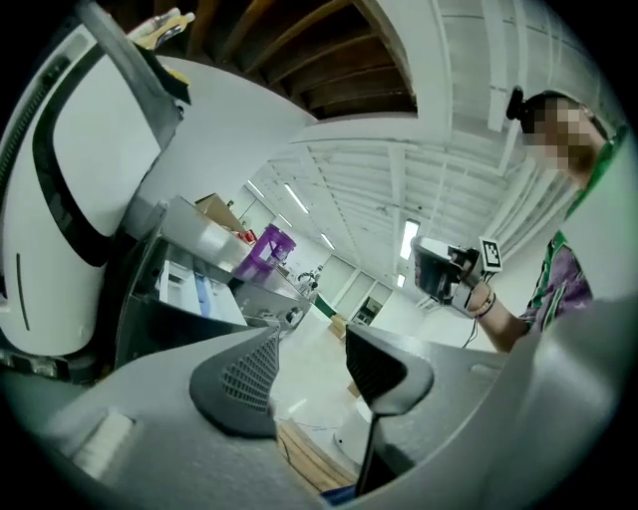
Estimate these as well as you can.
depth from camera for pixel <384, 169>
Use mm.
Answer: around 1877 mm
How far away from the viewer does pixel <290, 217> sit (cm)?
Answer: around 560.7 cm
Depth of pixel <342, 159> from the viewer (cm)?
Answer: around 224.1 cm
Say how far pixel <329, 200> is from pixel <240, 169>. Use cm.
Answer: around 254.2 cm
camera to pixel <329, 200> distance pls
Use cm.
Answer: around 365.9 cm
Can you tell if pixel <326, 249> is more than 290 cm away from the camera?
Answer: yes
